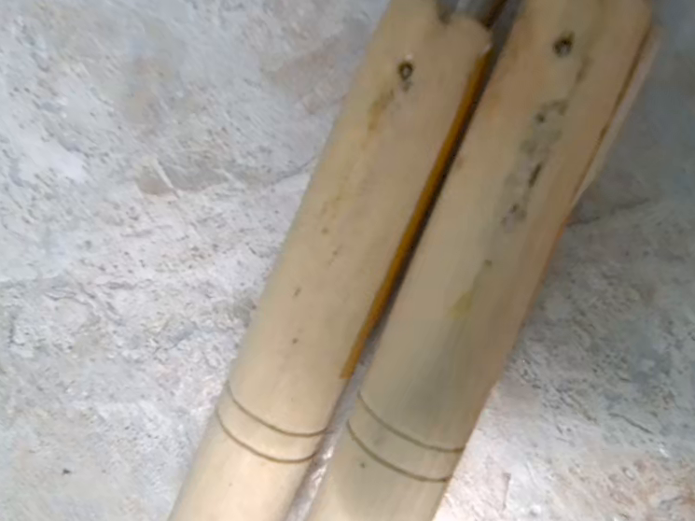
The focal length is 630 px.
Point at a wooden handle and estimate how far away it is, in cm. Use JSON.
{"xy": [569, 72], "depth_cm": 10.0}
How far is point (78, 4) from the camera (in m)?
0.141
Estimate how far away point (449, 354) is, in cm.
11.1
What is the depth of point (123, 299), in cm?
15.2
